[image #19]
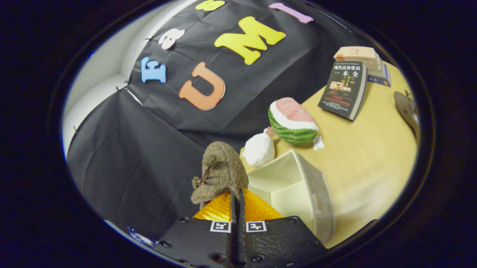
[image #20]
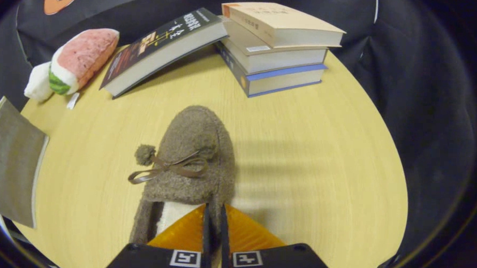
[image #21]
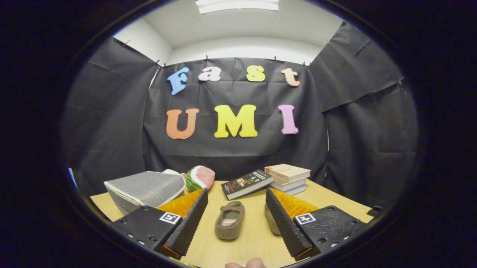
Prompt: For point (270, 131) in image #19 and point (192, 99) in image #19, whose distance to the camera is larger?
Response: point (192, 99) in image #19

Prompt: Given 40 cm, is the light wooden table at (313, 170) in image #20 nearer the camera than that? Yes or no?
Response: yes

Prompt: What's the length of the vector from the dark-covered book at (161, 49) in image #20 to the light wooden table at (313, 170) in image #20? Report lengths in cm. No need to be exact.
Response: 30 cm

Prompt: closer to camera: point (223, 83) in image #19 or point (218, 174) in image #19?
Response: point (218, 174) in image #19

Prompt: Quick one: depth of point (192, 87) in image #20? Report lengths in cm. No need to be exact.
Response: 28 cm

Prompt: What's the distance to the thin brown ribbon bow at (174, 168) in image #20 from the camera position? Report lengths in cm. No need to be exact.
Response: 15 cm

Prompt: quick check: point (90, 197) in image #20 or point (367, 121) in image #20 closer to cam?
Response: point (90, 197) in image #20

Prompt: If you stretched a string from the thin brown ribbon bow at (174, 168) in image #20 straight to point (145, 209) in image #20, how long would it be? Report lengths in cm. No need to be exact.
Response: 6 cm

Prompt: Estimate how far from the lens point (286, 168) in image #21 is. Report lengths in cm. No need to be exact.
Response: 64 cm

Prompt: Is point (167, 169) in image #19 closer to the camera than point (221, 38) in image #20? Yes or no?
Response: no

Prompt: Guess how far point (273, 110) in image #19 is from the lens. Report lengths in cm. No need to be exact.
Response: 44 cm

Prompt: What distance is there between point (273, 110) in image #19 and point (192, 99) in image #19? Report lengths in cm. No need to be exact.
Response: 62 cm

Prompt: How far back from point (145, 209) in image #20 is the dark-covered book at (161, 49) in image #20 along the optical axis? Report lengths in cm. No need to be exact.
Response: 9 cm

